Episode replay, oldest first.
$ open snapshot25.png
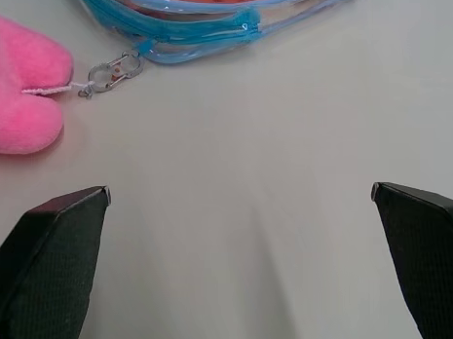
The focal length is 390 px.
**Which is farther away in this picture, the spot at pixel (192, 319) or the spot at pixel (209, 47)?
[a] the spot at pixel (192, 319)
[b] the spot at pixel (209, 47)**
b

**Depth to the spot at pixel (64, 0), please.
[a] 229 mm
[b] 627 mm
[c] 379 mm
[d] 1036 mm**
a

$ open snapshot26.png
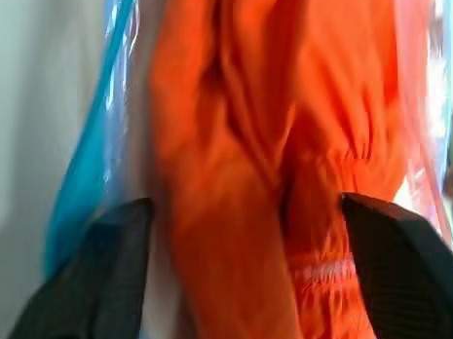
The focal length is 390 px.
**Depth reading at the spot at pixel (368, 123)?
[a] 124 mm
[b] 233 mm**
a

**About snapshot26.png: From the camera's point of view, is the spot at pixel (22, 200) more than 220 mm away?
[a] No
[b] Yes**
a

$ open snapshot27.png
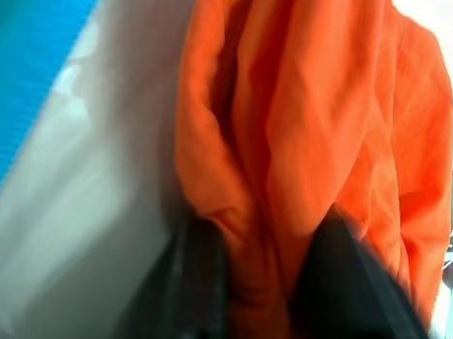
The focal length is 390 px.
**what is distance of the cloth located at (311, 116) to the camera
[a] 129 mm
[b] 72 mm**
b

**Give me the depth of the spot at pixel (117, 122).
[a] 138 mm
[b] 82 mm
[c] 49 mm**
b

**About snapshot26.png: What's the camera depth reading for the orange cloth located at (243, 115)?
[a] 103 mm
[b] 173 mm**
a

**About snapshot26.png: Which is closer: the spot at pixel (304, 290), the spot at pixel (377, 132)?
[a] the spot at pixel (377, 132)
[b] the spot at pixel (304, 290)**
b

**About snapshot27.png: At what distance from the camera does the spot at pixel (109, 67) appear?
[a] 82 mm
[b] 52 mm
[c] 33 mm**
a

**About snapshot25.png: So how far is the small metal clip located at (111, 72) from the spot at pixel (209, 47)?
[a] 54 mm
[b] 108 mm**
a

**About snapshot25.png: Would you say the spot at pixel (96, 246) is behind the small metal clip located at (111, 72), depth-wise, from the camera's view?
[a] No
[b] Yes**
a

